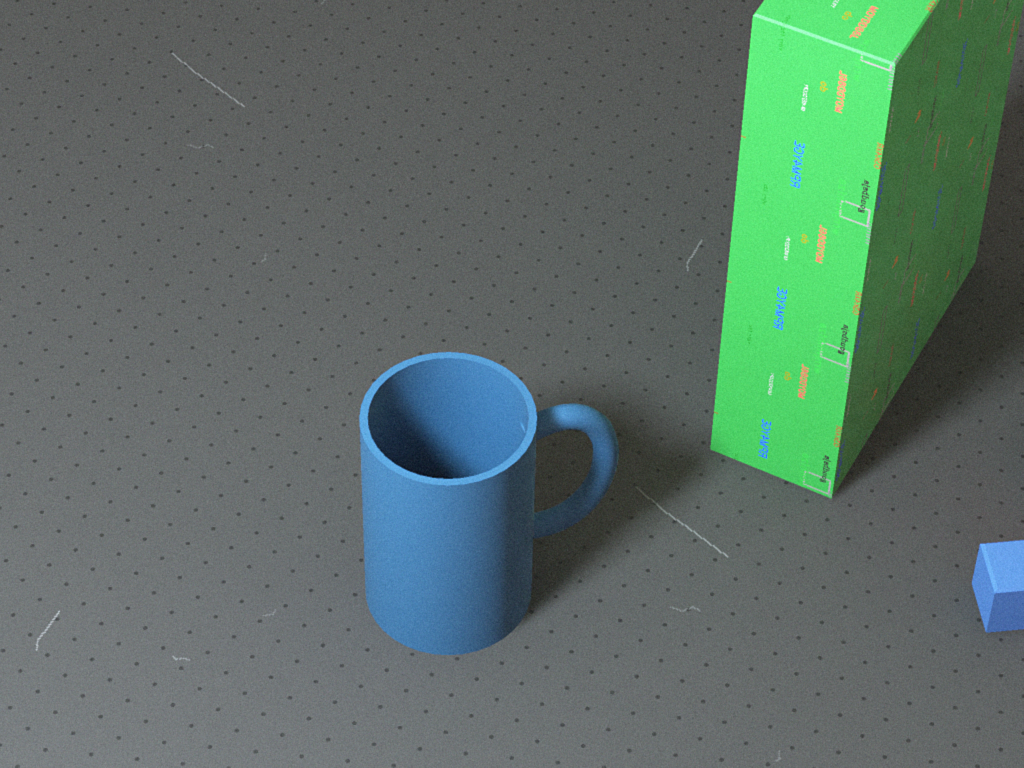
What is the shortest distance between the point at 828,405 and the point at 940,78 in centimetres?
14.2

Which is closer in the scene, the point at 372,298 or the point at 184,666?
the point at 184,666

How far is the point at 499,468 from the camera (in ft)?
3.564

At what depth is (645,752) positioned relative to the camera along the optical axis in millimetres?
1127

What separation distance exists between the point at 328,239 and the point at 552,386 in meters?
0.129

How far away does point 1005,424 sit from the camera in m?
1.240

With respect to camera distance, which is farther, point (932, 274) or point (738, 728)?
point (932, 274)

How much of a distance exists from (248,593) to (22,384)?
0.148 metres

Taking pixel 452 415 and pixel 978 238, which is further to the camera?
pixel 978 238

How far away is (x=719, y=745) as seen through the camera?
44.48 inches

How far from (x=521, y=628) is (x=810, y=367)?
15.2 centimetres

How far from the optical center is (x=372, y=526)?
112.3 centimetres

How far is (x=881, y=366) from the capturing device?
120.4 cm

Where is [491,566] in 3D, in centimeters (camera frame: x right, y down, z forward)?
(-0.8, 6.9, 112.3)

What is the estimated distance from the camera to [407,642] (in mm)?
1157

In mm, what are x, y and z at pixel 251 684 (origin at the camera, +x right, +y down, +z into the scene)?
(-100, 115, 1145)

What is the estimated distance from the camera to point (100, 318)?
4.176 feet
